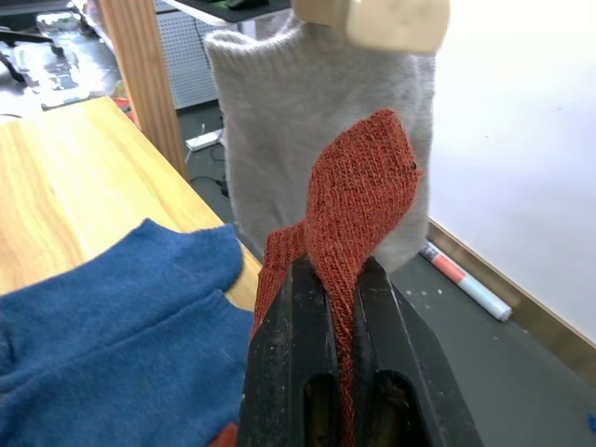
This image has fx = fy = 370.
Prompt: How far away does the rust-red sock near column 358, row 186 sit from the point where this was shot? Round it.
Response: 3 inches

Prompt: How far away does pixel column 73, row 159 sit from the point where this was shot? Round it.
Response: 14 inches

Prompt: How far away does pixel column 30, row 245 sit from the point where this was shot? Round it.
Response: 11 inches

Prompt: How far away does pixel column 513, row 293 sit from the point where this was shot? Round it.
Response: 36 inches

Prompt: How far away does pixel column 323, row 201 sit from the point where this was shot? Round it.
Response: 3 inches

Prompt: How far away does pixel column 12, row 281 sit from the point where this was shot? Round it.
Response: 10 inches

